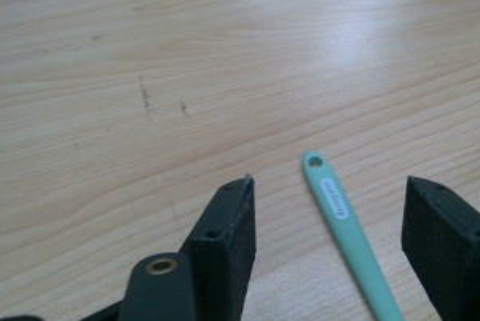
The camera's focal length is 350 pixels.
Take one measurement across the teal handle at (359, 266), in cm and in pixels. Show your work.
Physical span ≈ 1.2 cm
Opposite edges: (351, 271), (375, 259)
Apparent span = √((375 - 351)² + (271 - 259)²) = 27 px
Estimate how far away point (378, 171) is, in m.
0.189
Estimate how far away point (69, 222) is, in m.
0.167
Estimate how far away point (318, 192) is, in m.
0.174
